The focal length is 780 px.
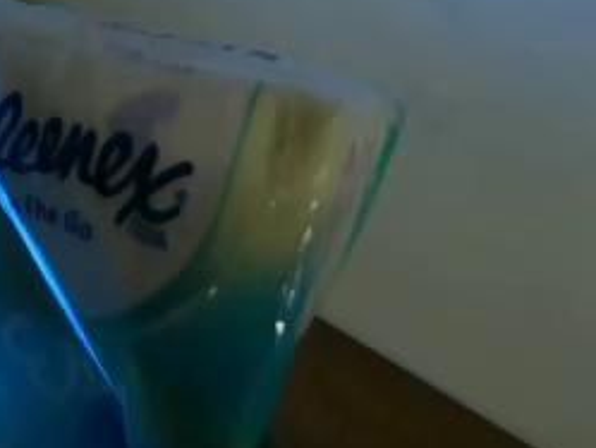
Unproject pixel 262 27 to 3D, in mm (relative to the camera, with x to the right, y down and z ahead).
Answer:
(-9, -49, 191)

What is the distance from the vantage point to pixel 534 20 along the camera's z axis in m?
0.180

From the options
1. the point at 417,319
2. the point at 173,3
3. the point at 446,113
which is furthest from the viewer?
the point at 417,319

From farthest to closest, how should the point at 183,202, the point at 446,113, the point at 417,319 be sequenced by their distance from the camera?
the point at 417,319
the point at 446,113
the point at 183,202

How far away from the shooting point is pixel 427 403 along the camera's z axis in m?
0.319

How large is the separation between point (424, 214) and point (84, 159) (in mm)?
178

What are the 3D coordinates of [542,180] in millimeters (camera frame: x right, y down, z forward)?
(65, -12, 224)

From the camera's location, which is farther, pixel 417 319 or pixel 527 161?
pixel 417 319

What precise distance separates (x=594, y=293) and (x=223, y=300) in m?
0.215

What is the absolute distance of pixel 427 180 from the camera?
23.2 centimetres

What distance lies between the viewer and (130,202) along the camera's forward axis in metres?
0.076

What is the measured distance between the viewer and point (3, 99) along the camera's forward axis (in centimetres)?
7.9

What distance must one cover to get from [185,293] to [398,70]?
13.4 cm

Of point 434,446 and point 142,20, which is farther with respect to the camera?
point 434,446

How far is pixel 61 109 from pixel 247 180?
21 millimetres

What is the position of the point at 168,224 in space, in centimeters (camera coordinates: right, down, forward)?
(-1.3, 0.0, 7.6)

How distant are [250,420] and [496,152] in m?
0.155

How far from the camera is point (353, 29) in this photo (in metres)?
0.188

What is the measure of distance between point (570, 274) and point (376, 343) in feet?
0.274

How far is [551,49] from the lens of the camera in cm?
18.5

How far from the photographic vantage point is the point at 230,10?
18.8cm

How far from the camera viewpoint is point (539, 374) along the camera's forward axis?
1.036ft

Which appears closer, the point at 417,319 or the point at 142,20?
the point at 142,20
